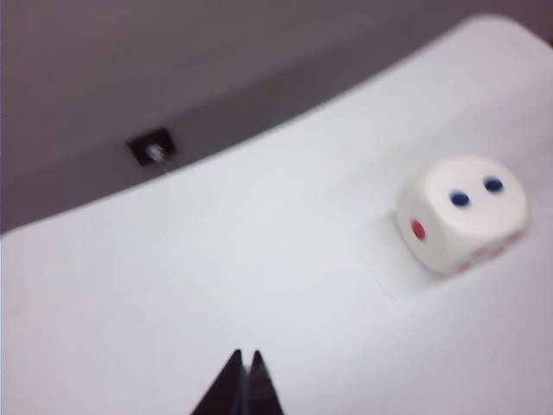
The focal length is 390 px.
1. Give me the side offset to the dice at (463, 216), measured from the fingertips. I need it in m. Tell me briefly.
That's 0.146 metres right.
2. Tool tip moves 0.33 metres along its heading. Still short of the dice at (463, 216) afterwards? Return a boolean.
false
